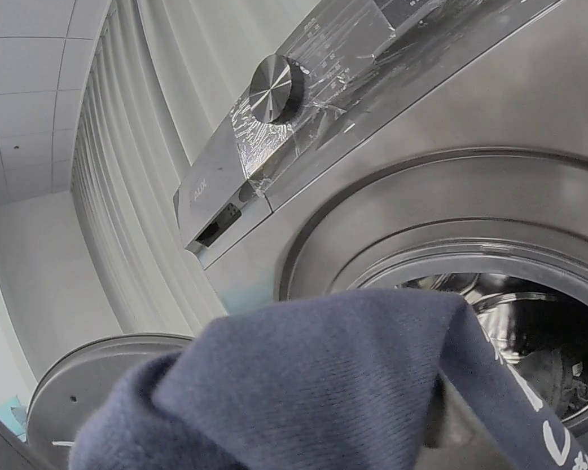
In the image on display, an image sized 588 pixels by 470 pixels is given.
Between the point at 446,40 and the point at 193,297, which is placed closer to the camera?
the point at 446,40

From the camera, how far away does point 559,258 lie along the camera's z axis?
0.462 feet

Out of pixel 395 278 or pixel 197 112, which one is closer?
pixel 395 278

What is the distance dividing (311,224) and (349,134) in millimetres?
94

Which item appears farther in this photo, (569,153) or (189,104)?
(189,104)

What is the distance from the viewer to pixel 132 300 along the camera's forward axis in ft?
8.736

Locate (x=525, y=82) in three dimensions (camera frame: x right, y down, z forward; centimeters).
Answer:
(12.9, -8.5, 11.8)

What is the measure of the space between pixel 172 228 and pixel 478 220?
1626 millimetres

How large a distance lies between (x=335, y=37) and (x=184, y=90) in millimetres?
1254

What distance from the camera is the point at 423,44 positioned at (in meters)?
0.147

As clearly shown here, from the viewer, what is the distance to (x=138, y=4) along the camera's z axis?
4.628 feet

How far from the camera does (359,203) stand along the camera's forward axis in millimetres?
233

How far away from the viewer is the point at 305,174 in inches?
9.83

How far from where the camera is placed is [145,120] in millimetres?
1544

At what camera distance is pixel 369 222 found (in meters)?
0.234

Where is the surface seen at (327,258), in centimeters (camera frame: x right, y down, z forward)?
(3.1, 2.3, 28.2)

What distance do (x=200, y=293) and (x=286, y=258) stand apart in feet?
4.765

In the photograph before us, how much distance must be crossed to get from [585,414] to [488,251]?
0.270 m

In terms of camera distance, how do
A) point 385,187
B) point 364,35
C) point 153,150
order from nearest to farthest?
point 364,35 → point 385,187 → point 153,150

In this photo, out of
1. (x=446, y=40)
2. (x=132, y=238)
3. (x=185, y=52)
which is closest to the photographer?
(x=446, y=40)

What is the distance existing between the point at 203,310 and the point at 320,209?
5.189 ft

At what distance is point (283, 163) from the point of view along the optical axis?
10.22 inches

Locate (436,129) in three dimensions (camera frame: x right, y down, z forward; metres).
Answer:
(0.090, -0.068, 0.165)
